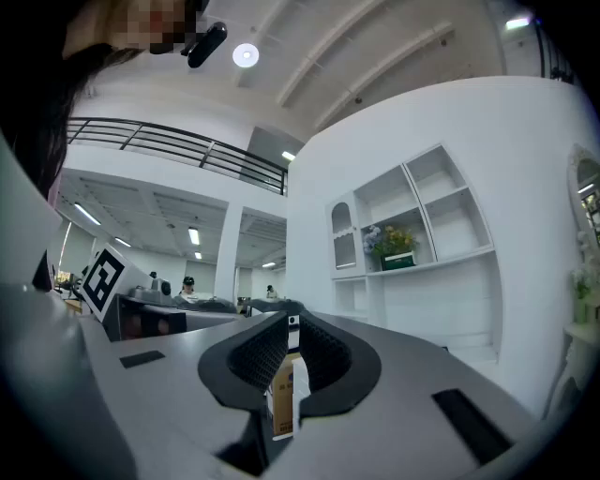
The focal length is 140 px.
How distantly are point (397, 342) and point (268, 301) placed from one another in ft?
4.473

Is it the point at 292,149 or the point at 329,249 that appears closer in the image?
the point at 329,249

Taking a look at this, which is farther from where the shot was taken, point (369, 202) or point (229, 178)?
point (229, 178)

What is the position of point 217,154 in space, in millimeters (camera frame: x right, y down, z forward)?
(-1529, -1580, 2200)

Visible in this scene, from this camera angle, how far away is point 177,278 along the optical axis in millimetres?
4676

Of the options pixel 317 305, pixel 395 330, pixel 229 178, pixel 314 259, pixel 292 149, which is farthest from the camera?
pixel 292 149

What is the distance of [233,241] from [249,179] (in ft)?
4.690

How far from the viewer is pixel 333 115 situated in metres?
3.539

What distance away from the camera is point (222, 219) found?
9.030 ft

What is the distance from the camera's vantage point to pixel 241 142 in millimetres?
2758

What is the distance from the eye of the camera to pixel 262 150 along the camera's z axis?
12.060 feet

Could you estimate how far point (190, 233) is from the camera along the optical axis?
2.678m

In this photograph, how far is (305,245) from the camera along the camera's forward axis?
72.12 inches

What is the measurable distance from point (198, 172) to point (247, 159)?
1.098m

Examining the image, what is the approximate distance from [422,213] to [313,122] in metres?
5.146

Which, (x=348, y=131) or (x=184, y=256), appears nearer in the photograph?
(x=348, y=131)

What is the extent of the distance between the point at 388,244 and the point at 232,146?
3057 millimetres

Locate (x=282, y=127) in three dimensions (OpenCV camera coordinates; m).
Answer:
(-0.436, -2.978, 3.225)

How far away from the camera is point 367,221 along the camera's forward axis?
1040 mm

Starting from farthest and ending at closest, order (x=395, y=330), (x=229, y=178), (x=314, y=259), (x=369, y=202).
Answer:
(x=229, y=178)
(x=314, y=259)
(x=369, y=202)
(x=395, y=330)

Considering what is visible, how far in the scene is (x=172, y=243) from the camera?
12.843 ft

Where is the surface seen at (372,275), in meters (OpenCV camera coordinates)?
(0.458, 0.227, 0.807)

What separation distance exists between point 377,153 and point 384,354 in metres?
1.584
